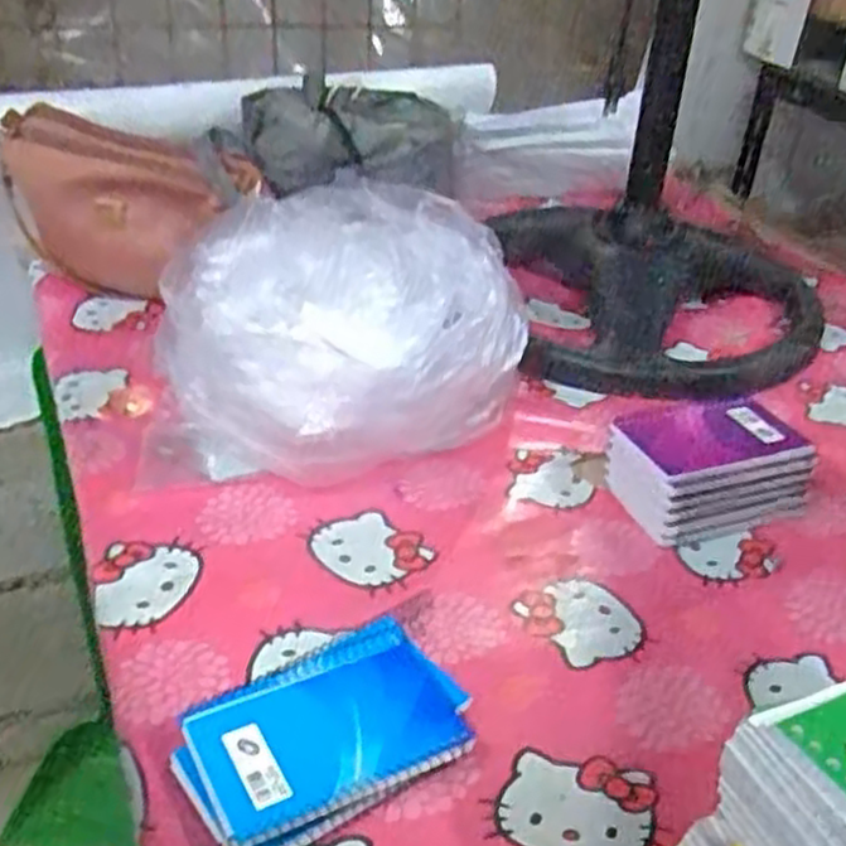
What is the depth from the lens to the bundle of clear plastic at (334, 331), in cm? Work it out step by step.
Opposite edges: (155, 331), (528, 331)
True size across the line of sight ~ 29.7 cm
Size in the image = 528 - 155 = 373 px
Focal length ~ 980 px
Distance = focal length * true size / size in the image = 980 * 29.7 / 373 = 78.0 cm
